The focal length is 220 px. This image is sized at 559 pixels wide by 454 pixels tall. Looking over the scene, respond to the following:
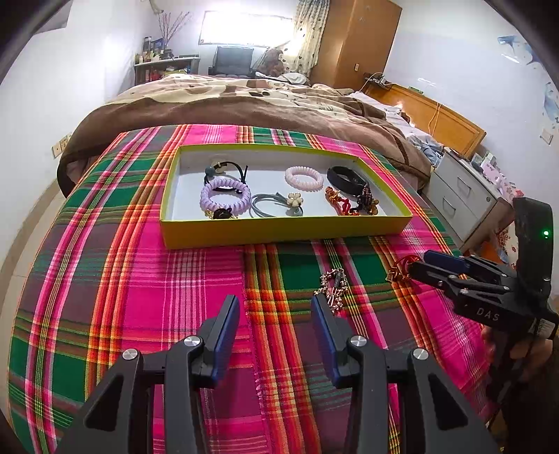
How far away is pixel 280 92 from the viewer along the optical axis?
0.97 metres

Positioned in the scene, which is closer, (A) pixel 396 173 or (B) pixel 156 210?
(B) pixel 156 210

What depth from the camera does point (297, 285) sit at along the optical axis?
17.6cm

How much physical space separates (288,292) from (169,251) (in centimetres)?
10.8

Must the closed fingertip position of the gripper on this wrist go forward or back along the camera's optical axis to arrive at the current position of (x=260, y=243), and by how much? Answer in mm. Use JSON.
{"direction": "forward", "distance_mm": 66}

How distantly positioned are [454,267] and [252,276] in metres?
0.22

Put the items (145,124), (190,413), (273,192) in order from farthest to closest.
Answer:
(145,124) > (273,192) > (190,413)

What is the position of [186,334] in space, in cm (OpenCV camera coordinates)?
(-6.2, 6.2, 12.9)

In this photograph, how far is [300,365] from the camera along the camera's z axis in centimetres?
13.1

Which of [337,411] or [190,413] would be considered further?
[337,411]

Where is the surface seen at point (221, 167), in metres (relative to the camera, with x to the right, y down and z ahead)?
(-0.072, -0.099, 0.261)

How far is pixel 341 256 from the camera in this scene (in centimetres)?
20.8

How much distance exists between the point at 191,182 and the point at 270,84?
4.422 feet

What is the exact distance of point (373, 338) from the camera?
152 millimetres

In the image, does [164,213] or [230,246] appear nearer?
[164,213]

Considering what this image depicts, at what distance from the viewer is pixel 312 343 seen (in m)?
0.14

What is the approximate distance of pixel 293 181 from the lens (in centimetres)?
26.6

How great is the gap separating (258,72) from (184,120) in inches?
82.06

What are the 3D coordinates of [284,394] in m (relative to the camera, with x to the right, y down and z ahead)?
(0.005, 0.098, 0.115)

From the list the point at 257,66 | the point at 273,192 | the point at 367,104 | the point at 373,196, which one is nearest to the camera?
the point at 273,192

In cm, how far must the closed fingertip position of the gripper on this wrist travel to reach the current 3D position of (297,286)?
4.7

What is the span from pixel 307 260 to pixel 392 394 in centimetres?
14.3

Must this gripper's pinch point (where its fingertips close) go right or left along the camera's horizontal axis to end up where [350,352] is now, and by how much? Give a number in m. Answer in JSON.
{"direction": "right", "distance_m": 0.029}

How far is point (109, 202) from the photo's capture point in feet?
0.63

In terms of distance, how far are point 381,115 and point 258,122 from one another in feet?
3.44

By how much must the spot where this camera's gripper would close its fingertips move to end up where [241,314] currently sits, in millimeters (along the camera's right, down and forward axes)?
(-26, 17, 18)

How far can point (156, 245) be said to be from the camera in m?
0.17
